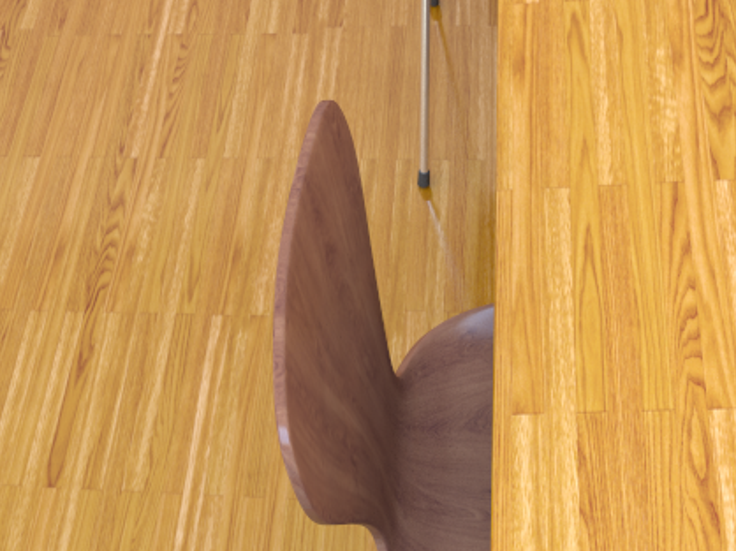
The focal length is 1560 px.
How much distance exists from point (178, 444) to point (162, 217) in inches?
16.2

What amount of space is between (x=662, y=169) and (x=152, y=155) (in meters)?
1.16

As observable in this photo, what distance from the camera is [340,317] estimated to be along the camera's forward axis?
1.31 m

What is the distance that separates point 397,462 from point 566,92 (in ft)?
1.21

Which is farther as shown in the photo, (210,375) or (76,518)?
(210,375)

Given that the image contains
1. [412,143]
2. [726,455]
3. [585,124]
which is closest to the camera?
[726,455]

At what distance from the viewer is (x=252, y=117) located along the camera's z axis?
237 cm

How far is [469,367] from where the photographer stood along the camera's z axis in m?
1.50

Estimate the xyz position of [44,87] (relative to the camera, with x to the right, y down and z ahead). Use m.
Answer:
(-0.51, -0.30, 2.48)

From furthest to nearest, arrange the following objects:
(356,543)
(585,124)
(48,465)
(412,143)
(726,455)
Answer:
(412,143) > (48,465) > (356,543) > (585,124) > (726,455)

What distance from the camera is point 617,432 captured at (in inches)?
45.5

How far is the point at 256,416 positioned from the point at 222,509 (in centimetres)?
14

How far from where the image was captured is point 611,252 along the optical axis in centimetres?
128

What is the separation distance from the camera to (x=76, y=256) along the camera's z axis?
2.22m

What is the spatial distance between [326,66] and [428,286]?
1.64 ft

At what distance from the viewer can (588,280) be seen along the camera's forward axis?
1.26 meters

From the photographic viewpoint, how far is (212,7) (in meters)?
2.56

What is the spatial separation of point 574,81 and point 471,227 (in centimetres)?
74

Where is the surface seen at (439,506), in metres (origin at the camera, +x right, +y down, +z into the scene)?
(0.06, 0.21, 1.41)

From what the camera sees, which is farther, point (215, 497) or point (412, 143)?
point (412, 143)

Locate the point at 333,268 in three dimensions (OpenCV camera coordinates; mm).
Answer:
(-29, -6, 1308)

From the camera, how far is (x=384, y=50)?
2.43 meters

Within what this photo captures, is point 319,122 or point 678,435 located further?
point 319,122
